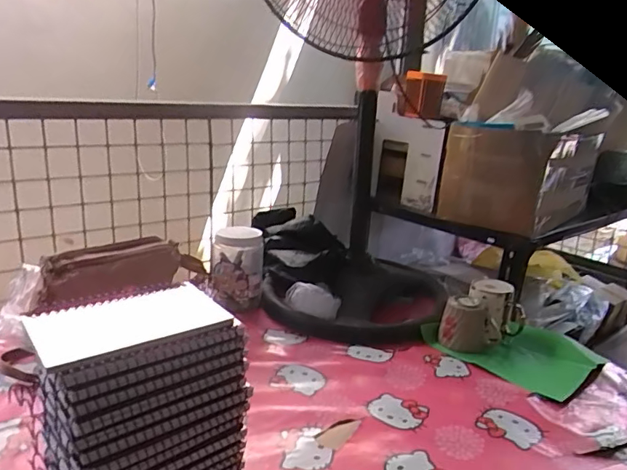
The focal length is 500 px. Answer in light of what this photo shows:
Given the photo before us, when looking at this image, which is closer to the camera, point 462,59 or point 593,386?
point 593,386

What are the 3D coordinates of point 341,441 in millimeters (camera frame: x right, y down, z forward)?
(36, 267, 644)

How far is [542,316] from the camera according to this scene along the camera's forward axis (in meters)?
1.13

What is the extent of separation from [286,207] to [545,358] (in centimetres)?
65.0

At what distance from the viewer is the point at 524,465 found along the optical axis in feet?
2.02

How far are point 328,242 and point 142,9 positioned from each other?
133.2cm

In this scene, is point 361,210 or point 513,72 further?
point 361,210

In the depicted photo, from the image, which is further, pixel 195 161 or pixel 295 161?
pixel 295 161

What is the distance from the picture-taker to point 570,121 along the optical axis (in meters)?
0.94

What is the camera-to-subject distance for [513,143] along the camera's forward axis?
99.8cm

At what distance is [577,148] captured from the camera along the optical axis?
3.382 ft

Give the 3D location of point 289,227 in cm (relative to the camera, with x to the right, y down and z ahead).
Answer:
(-5.4, -1.7, 110.1)

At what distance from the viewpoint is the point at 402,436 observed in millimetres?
663

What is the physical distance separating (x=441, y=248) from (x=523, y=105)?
71.0 cm

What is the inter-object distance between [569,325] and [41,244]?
117.8 centimetres

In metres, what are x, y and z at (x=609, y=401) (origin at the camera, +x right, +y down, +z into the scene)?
(0.448, 0.253, 0.755)

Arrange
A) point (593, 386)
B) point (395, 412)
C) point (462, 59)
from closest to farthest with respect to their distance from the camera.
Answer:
1. point (395, 412)
2. point (593, 386)
3. point (462, 59)

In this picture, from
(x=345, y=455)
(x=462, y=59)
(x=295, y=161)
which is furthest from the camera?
(x=462, y=59)

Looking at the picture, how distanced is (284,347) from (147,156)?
18.82 inches

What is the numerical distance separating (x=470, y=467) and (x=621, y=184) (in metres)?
1.03

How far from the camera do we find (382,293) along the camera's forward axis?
1.05 metres

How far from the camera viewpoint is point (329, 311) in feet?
3.06

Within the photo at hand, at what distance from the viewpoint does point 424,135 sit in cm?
118.3
